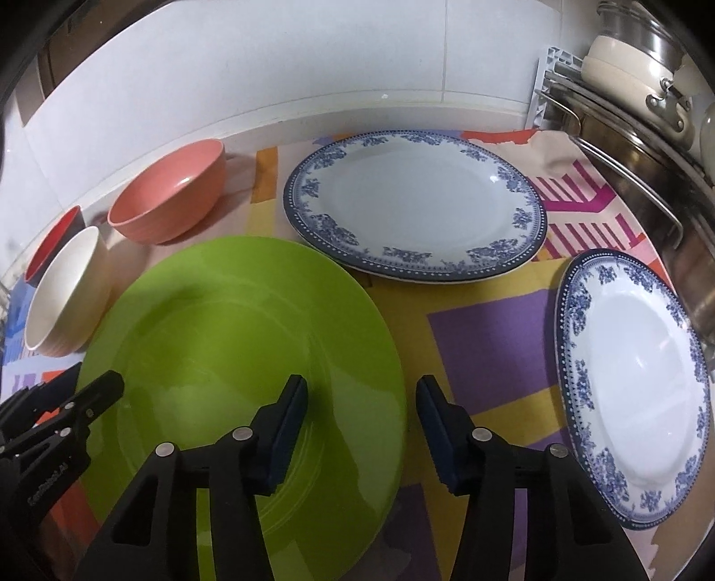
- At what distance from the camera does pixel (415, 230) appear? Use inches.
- About 7.2 in.
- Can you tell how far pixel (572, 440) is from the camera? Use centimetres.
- About 9.3 cm.
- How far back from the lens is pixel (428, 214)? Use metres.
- About 0.194 m.
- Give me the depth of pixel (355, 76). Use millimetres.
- About 227 mm.
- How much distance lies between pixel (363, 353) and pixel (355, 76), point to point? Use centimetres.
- About 29.7 cm.
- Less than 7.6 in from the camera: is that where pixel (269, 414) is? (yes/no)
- Yes.
